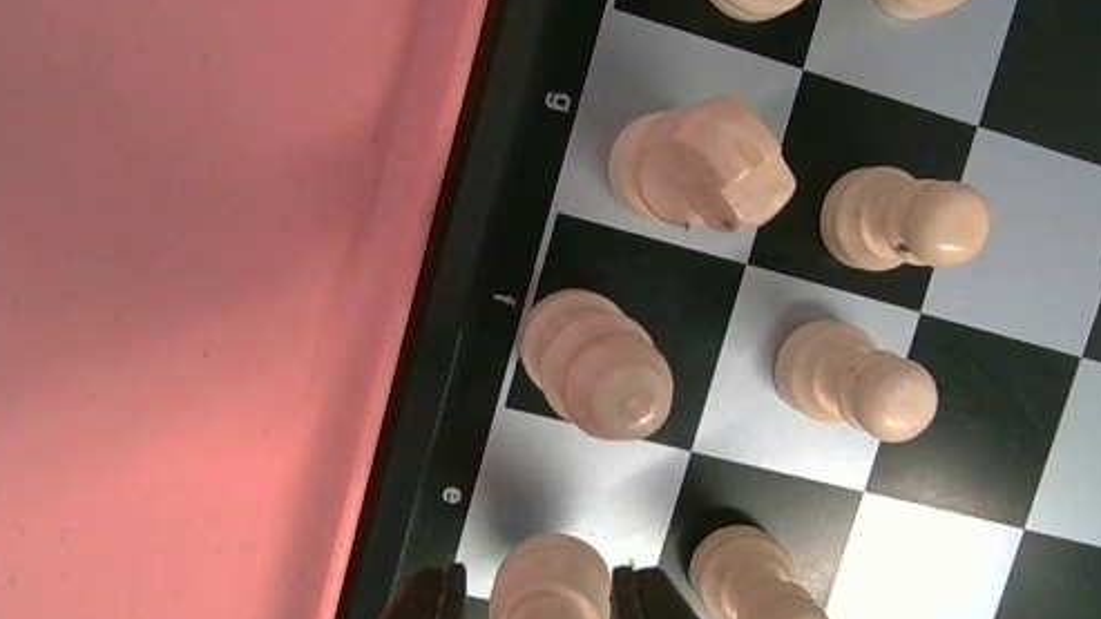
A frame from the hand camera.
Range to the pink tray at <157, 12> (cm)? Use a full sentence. From the lens, the pink tray at <157, 12> is about 13.6 centimeters away.
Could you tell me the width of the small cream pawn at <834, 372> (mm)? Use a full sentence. To fit around the small cream pawn at <834, 372>, the fingers should spread 12 millimeters.
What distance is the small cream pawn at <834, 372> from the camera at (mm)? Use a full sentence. Relative to the camera, the small cream pawn at <834, 372> sits at a depth of 128 millimeters.
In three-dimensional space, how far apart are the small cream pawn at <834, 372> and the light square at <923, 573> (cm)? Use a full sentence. The Euclidean distance from the small cream pawn at <834, 372> to the light square at <923, 573> measures 4.9 centimeters.
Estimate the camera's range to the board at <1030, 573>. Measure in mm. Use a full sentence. In camera coordinates, the board at <1030, 573> has a depth of 153 millimeters.
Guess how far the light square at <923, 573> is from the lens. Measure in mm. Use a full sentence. Seen from the camera, the light square at <923, 573> lies at a depth of 150 millimeters.
